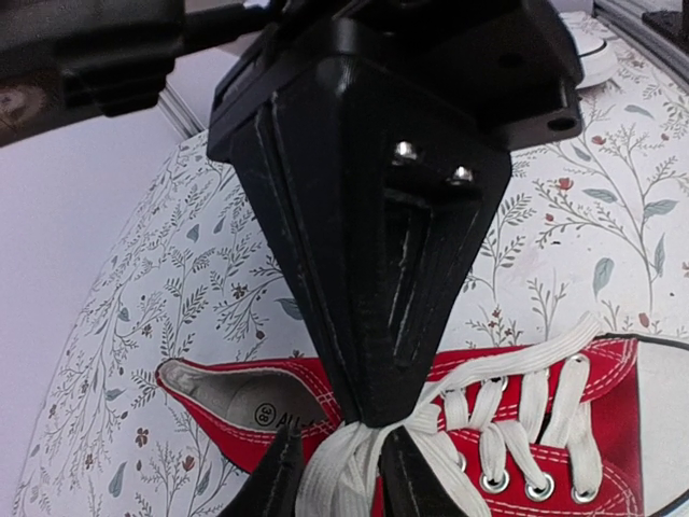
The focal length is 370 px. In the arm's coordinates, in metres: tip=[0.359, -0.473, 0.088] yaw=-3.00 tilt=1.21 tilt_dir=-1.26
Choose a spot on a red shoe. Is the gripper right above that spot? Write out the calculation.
Red shoe: pixel (544, 436)
Going straight down, the gripper lands at: (342, 439)
Gap right in the image ≈ 0.056 m
Gap up in the image ≈ -0.003 m
Image right, in the arm's axes = (cos(yaw), sin(yaw)) = (cos(-3.00), sin(-3.00)) = (-0.990, -0.141)
Image up, in the arm's axes = (-sin(yaw), cos(yaw)) = (0.141, -0.990)
Move = gap right × image right + gap up × image up = 0.056 × (-0.990, -0.141) + (-0.003) × (0.141, -0.990) = (-0.056, -0.005) m
Target = tip + move = (0.359, -0.473) + (-0.056, -0.005) = (0.303, -0.478) m
Distance to move = √((-0.056)² + (-0.005)²) = 0.056 m
Lined up (within 0.02 m)? 0.056 ≥ 0.02, so no
